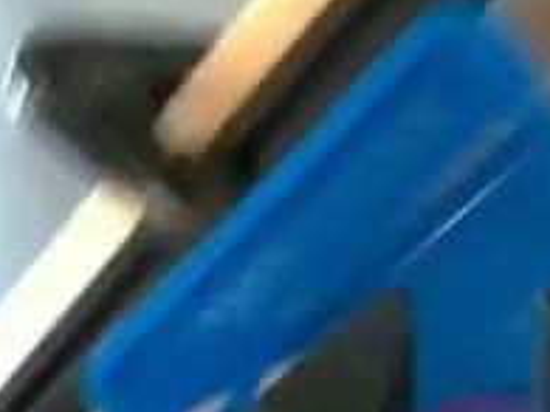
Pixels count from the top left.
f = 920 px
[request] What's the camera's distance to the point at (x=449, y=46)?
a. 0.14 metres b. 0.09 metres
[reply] a
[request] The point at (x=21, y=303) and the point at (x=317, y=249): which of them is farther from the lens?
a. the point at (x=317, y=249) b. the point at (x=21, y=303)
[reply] b
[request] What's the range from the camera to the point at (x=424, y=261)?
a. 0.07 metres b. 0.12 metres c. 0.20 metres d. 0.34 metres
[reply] c
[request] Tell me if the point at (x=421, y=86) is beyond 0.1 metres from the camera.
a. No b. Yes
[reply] b
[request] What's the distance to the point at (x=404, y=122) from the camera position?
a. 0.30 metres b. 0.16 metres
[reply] b
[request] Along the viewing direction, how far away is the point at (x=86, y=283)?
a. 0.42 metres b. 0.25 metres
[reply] b
